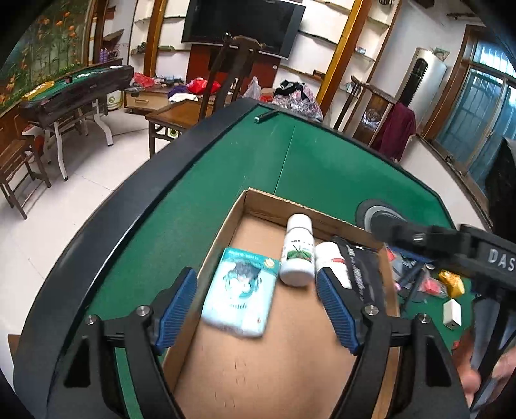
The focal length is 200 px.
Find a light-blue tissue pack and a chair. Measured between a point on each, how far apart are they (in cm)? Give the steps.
Light-blue tissue pack: at (240, 295), depth ≈ 15.2 cm
Chair: at (232, 67), depth ≈ 77.0 cm
Offset across the image ≈ 80.7 cm
Depth offset = 77.0 - 15.2 = 61.8 cm
Distance = √(offset across the image² + depth offset²) = √(80.7² + 61.8²) = 101.6 cm
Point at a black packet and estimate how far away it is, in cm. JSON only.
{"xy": [364, 274], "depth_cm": 17.8}
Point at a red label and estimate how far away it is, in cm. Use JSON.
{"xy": [340, 261], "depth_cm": 18.5}
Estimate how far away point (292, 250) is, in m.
0.185
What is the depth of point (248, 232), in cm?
22.7
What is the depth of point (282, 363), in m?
0.138
